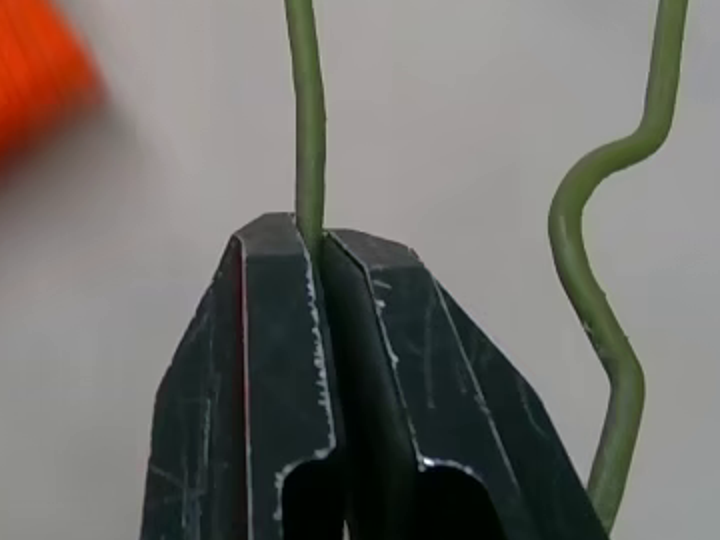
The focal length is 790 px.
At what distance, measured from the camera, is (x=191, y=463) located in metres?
0.062

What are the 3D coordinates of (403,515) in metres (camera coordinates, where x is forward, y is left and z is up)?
(0.064, -0.003, -0.019)

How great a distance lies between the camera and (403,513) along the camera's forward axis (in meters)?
0.064

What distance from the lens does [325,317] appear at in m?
0.072

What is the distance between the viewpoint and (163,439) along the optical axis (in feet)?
0.211

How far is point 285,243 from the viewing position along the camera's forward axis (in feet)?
0.262

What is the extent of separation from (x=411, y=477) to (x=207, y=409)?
17 mm

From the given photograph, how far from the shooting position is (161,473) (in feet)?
0.203

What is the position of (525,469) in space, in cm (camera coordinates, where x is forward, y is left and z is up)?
(6.4, -1.2, -1.5)

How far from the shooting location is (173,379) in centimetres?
6.9

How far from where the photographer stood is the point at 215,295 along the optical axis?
0.076 meters

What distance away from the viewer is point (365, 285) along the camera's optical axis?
0.074 metres

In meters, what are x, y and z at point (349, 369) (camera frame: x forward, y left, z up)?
(0.073, 0.001, -0.009)
